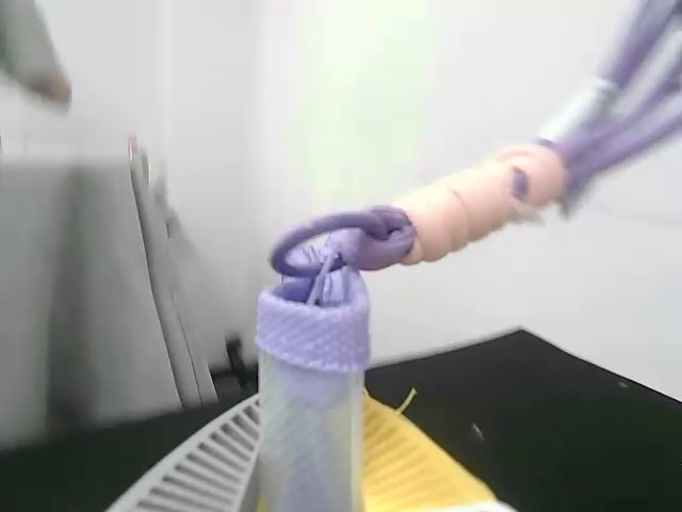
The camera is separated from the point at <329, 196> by 1.59 m.
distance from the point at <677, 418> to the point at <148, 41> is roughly 2.16 m
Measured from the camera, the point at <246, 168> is 2.25 m away.
